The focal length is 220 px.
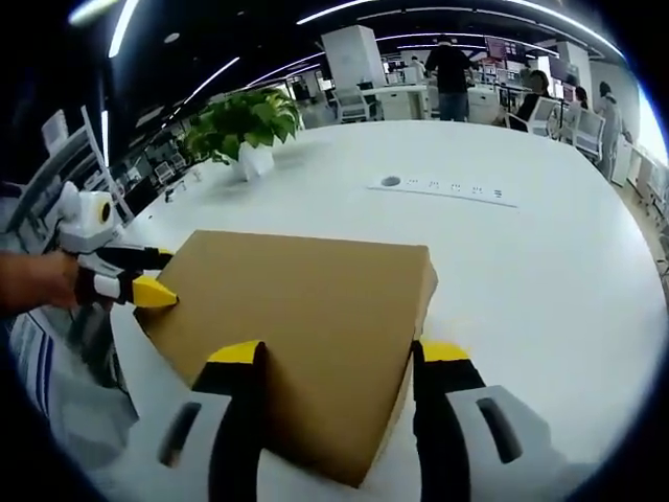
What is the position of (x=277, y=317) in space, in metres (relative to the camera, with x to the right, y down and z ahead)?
(-0.036, 0.044, 0.130)

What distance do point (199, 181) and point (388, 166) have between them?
980 millimetres

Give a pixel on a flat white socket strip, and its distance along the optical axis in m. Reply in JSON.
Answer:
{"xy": [444, 187], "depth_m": 0.358}

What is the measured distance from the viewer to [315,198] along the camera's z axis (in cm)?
44.0

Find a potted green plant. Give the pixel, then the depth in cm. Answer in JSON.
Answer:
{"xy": [246, 126], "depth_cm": 50.6}

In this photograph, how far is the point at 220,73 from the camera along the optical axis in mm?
4140

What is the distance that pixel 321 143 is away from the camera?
755 millimetres

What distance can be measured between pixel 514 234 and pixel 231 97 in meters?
0.706

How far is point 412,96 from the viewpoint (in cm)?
237.8

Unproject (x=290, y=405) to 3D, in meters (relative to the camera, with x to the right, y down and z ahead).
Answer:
(-0.023, 0.079, 0.088)

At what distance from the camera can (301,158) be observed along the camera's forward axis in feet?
2.228

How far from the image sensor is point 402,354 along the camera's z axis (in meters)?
0.095

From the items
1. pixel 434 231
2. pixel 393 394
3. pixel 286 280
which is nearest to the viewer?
pixel 393 394

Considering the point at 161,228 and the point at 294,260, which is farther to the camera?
the point at 161,228

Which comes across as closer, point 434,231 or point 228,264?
point 228,264

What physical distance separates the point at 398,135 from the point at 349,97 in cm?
276.3

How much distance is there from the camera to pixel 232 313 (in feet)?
0.465

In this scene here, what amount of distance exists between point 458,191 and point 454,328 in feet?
0.853

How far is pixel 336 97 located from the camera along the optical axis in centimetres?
279.1
